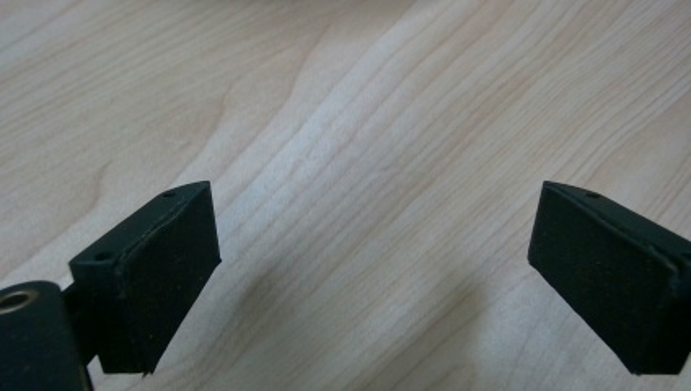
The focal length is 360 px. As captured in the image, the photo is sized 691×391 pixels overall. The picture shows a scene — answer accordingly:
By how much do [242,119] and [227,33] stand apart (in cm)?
4.8

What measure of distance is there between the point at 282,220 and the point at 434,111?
74 millimetres

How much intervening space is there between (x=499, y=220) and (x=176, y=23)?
0.526 ft

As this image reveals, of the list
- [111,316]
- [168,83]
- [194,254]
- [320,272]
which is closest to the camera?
[111,316]

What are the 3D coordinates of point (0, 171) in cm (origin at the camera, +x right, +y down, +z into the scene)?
(-12.4, -0.9, 12.6)

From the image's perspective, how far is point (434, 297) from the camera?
112 mm

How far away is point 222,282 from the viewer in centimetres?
11.2

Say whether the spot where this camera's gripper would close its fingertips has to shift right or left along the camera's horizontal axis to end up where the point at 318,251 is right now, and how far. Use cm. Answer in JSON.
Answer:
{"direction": "left", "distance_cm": 1.9}

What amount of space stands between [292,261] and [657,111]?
159 mm

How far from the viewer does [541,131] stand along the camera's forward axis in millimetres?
139

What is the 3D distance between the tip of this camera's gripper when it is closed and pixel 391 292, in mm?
29

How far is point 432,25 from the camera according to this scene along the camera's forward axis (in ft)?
0.533

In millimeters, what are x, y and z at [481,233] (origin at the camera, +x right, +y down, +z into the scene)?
(47, 13, 121)

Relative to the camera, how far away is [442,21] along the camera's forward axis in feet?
0.537

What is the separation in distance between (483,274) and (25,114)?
0.180 m

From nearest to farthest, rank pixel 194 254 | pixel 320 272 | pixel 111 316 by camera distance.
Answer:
pixel 111 316, pixel 194 254, pixel 320 272

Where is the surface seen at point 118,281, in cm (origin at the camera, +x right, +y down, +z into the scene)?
(-4.0, 1.5, 6.1)

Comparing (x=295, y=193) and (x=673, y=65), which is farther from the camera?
(x=673, y=65)

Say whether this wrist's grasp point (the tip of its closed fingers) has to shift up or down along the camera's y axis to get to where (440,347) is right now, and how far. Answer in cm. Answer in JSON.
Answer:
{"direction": "down", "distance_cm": 4.4}

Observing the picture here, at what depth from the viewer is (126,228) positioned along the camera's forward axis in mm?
72

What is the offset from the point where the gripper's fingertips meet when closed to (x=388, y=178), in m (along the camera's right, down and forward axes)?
(0.006, -0.008, 0.017)

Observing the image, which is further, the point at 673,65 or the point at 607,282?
the point at 673,65

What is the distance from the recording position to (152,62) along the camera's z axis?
14.9 centimetres

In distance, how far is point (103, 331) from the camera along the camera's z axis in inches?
2.53

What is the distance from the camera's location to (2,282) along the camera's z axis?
110 millimetres

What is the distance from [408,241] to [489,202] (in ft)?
0.111
